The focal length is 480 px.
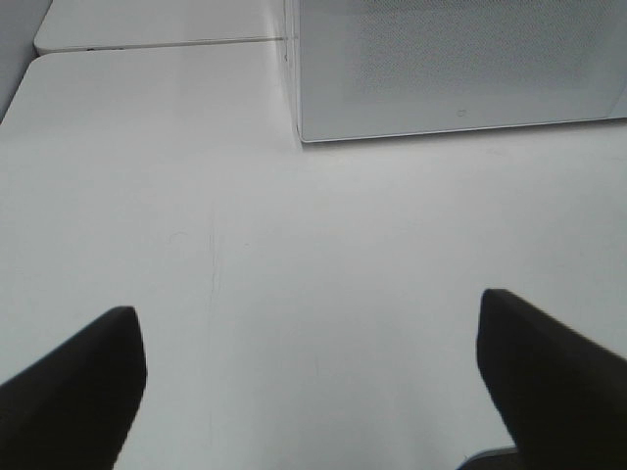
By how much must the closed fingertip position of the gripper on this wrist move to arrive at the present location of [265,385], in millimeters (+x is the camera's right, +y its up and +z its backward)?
(-35, -99, -248)

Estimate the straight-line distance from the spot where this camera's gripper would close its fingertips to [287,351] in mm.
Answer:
278

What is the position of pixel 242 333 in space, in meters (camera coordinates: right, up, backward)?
(-0.057, -0.098, -0.397)

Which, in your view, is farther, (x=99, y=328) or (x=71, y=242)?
(x=71, y=242)

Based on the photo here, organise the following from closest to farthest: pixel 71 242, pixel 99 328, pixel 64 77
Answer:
pixel 99 328, pixel 71 242, pixel 64 77

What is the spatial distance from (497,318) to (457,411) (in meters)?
0.281

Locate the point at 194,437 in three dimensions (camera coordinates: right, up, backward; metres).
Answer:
(-0.083, -0.158, -0.344)

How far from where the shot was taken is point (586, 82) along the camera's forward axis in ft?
1.674

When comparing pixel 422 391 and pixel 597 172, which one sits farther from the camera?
pixel 597 172

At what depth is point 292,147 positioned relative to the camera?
55.0 centimetres

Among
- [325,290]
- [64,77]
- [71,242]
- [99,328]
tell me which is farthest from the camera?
[64,77]

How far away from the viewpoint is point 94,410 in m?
0.096

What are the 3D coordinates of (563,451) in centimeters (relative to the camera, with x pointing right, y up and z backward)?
(4.5, -4.3, -8.7)

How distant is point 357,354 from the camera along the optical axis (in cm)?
38.5

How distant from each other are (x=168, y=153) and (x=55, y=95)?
19.6 centimetres

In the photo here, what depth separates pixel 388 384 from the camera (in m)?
0.369

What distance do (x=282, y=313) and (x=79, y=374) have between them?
1.060 feet

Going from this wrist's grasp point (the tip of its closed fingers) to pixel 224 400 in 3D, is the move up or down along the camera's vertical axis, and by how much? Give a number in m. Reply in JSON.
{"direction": "down", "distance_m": 0.107}

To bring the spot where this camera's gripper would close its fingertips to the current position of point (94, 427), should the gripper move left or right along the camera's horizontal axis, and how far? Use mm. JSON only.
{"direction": "left", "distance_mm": 43}

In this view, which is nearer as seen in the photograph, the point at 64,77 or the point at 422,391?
the point at 422,391

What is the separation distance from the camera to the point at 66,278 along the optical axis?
0.433 meters

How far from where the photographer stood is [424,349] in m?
0.388

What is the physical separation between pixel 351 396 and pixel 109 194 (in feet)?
1.040

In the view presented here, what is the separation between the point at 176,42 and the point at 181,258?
1.277 feet

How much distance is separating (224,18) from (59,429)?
75.1 centimetres

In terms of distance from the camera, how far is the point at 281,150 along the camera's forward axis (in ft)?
1.796

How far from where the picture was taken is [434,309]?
16.19 inches
